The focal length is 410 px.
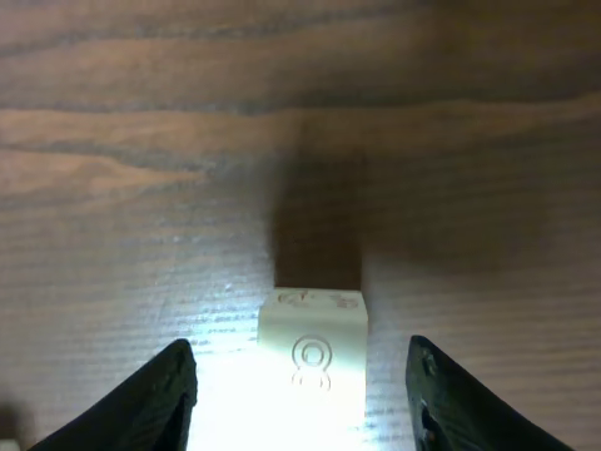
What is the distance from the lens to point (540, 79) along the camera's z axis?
5.17 inches

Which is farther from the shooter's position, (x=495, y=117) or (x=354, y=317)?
(x=495, y=117)

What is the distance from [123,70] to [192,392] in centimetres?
11.0

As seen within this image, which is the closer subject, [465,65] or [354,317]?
[354,317]

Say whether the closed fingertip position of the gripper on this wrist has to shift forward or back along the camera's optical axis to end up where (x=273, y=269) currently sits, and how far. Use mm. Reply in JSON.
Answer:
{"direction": "forward", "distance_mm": 47}

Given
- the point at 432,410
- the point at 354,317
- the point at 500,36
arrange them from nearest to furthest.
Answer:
the point at 432,410 < the point at 354,317 < the point at 500,36

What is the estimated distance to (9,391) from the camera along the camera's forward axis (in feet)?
0.498

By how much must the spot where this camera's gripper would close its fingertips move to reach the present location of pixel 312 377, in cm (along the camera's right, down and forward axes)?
(0.5, 0.7, 1.7)

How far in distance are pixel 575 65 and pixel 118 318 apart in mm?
177

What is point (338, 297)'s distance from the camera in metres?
0.127

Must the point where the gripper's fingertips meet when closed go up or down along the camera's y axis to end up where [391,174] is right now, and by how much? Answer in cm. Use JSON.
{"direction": "up", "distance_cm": 5.1}

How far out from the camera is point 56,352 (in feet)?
0.490

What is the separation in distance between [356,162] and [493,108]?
0.048 meters

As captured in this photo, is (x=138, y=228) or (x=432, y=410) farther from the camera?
(x=138, y=228)

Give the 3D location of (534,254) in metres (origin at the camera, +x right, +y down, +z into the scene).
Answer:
(0.077, 0.010, 0.135)

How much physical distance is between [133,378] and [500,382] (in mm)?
122

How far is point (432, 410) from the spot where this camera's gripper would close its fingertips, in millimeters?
32

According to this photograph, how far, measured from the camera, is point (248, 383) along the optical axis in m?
0.145

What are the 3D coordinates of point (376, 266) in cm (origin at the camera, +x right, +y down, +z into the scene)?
(2.6, 1.4, 13.9)

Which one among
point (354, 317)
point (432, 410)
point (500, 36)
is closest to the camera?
point (432, 410)

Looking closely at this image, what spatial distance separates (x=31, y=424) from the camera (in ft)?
0.499

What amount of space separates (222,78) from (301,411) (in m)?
0.108

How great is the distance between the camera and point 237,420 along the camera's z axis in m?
0.146

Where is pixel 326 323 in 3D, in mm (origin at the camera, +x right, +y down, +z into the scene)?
(7, 27, 110)

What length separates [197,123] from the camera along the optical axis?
0.140 metres

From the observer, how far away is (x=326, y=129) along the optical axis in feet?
0.449

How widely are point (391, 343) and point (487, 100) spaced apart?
0.087m
